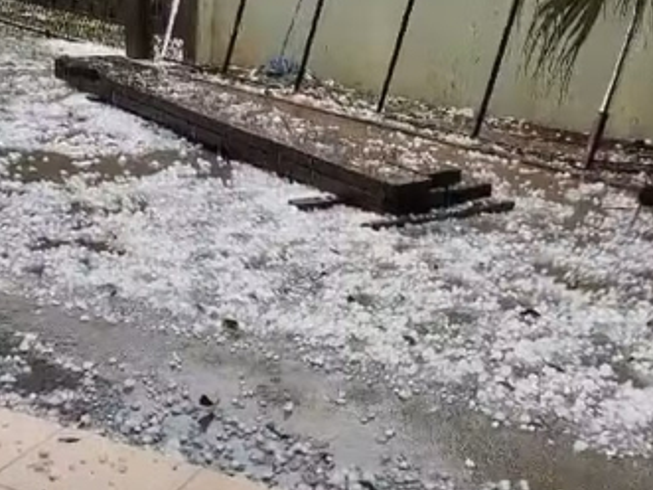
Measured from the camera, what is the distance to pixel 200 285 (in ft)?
9.62

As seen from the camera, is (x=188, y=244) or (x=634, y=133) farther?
(x=634, y=133)

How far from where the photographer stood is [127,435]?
214cm

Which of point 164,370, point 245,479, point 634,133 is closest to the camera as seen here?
point 245,479

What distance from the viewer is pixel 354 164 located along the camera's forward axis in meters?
3.76

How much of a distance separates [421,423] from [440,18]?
3.23 metres

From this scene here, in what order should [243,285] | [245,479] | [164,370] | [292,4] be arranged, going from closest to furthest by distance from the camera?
1. [245,479]
2. [164,370]
3. [243,285]
4. [292,4]

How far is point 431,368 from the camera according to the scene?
250 cm

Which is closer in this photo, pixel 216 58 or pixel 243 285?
pixel 243 285

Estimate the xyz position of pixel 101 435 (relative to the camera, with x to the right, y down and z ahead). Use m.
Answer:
(-0.43, 0.36, 2.07)

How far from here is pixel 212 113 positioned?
4.37m

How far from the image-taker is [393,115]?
16.3 feet

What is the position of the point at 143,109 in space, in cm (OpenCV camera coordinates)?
(-81, -60, 476)

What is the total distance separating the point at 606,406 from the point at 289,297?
2.97 ft

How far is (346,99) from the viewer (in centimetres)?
525

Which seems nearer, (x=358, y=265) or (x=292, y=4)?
(x=358, y=265)

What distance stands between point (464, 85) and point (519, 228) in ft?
5.76

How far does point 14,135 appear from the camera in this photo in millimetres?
4342

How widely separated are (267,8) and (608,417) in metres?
3.91

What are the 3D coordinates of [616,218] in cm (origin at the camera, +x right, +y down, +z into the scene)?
(98, -9, 365)

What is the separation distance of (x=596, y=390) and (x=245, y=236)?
1.30m

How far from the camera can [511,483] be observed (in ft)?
6.73

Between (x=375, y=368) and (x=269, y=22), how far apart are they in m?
3.60
